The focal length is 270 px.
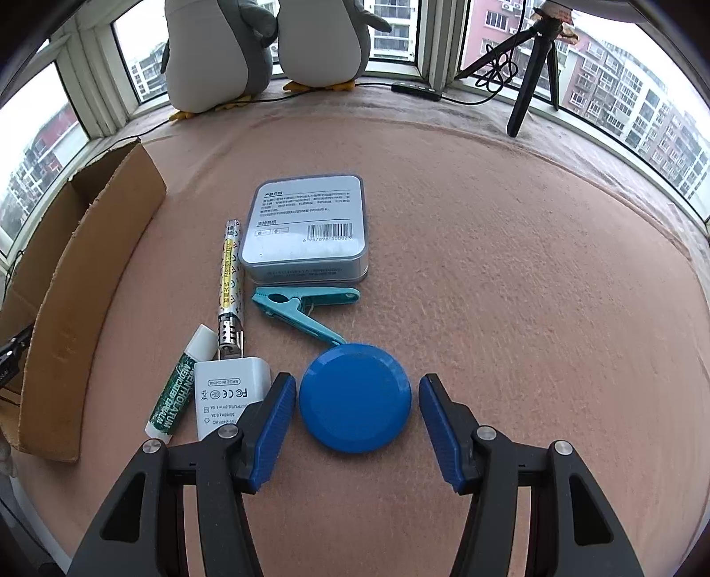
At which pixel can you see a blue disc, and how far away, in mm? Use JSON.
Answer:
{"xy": [356, 396], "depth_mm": 112}

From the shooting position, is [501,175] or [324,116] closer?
[501,175]

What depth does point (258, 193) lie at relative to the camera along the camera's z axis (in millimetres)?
154

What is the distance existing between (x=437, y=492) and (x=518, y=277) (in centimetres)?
13.4

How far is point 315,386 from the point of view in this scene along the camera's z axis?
11.4 centimetres

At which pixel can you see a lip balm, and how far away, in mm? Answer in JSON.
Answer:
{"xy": [178, 391], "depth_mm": 113}

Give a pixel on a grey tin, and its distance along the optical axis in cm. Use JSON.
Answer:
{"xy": [306, 226], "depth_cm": 14.0}

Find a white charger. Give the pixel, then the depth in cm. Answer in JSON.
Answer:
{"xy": [226, 394], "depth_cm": 10.4}

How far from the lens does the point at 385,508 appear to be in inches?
4.00

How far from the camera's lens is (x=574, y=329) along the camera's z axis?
0.137 meters

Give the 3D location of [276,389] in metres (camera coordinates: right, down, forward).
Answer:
(-0.032, 0.032, 0.102)

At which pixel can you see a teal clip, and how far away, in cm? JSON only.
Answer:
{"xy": [302, 310], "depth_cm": 13.9}

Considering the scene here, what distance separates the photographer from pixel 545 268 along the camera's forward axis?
0.514ft

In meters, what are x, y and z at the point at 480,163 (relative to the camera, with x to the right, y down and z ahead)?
(0.113, -0.132, 0.206)

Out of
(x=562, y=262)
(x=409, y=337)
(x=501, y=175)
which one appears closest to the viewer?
(x=409, y=337)

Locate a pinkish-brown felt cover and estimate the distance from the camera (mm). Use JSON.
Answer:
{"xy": [509, 275], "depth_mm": 154}

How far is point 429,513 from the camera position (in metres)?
0.099

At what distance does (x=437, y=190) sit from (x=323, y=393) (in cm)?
16.4

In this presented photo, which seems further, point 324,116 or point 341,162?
point 324,116

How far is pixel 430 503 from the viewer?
0.333 ft

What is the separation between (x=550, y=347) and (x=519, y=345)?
2.4 centimetres

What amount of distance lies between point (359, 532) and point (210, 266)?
17.6cm

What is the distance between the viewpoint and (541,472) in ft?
0.190
